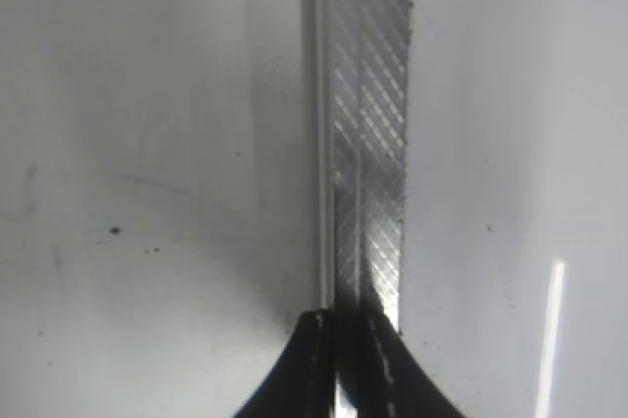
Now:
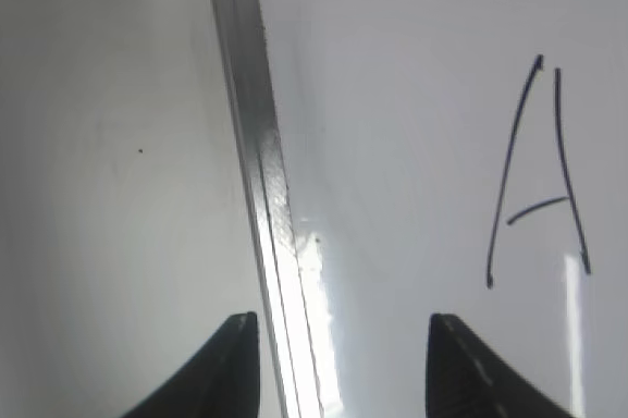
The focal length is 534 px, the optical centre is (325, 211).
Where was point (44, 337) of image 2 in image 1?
out of view
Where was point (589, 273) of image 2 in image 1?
out of view
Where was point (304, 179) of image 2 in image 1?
[454, 312]
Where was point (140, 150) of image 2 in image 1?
[121, 230]
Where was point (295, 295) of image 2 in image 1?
out of view
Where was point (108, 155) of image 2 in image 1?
[43, 237]
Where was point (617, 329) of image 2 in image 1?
out of view
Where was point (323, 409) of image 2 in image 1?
out of view
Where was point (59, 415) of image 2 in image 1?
out of view
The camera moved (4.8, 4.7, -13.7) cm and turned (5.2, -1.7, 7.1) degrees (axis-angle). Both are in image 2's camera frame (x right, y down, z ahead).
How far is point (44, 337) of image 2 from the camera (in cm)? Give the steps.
Same point in image 1: out of view, so can't triangulate
Estimated depth ≈ 25.2 cm
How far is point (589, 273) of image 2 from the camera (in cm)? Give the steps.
Same point in image 1: out of view, so can't triangulate
Estimated depth ≈ 30.7 cm
